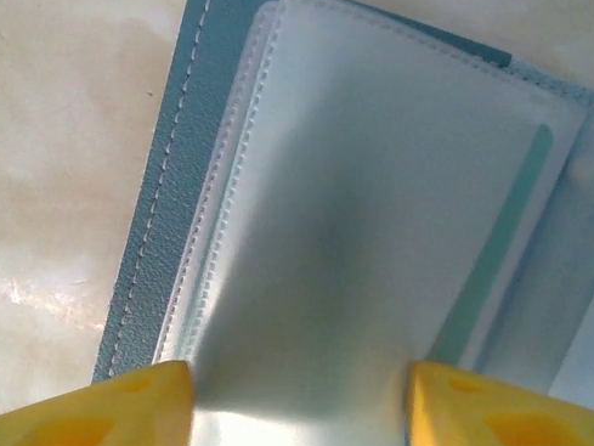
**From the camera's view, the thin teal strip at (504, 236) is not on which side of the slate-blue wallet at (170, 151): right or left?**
left

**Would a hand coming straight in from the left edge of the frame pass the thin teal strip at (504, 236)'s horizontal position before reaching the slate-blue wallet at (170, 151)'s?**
no

